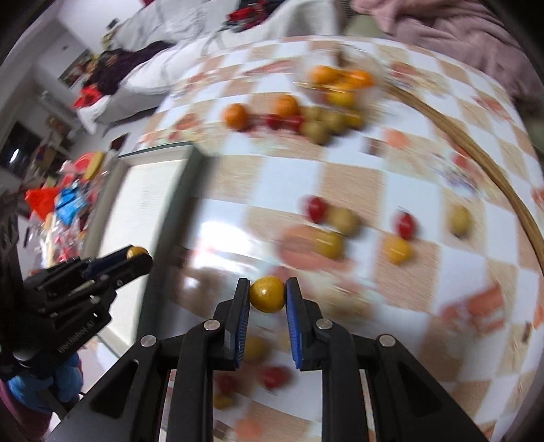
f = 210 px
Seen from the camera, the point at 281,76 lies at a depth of 11.5 inches.
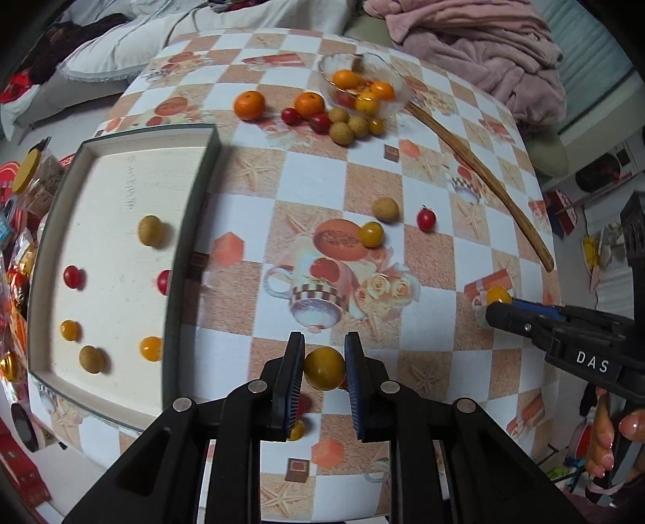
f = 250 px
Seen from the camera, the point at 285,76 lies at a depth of 10.8 inches.
